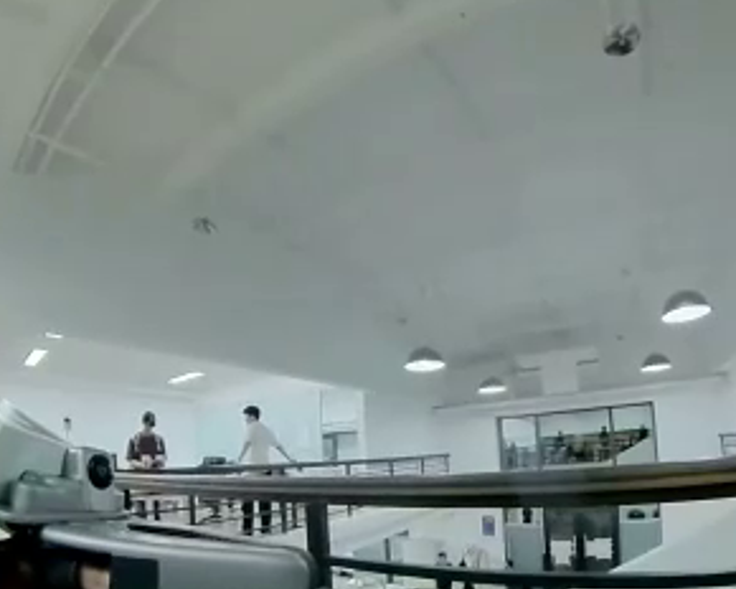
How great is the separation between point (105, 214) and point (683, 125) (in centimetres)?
519.9

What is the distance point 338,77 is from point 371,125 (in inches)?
23.14

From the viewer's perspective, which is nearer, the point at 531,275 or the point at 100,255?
the point at 100,255

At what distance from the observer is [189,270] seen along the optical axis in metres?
4.06

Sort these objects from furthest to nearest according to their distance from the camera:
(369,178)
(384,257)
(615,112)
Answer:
(384,257) > (369,178) > (615,112)

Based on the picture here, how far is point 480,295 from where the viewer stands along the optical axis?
5.96m

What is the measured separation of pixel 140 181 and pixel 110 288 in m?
1.08

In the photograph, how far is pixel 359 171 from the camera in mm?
3842

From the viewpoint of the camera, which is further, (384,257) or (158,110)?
(384,257)

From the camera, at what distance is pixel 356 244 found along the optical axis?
193.83 inches

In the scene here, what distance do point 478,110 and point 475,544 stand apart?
7.95 m

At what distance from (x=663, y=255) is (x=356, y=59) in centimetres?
459.5

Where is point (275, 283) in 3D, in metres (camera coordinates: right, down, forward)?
(-1.120, -0.157, 4.764)

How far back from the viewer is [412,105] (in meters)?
3.15

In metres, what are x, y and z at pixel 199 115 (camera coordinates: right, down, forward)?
(-1.350, -1.482, 3.075)

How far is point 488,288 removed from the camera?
5752 millimetres

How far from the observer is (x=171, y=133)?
3.17 meters

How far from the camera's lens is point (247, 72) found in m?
2.78

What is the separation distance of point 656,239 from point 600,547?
6.28 m

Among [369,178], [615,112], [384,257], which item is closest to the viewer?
[615,112]

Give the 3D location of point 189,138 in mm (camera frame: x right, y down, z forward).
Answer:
(-1512, -1376, 3262)

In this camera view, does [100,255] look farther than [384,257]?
No

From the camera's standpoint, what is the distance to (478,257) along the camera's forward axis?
199.97 inches
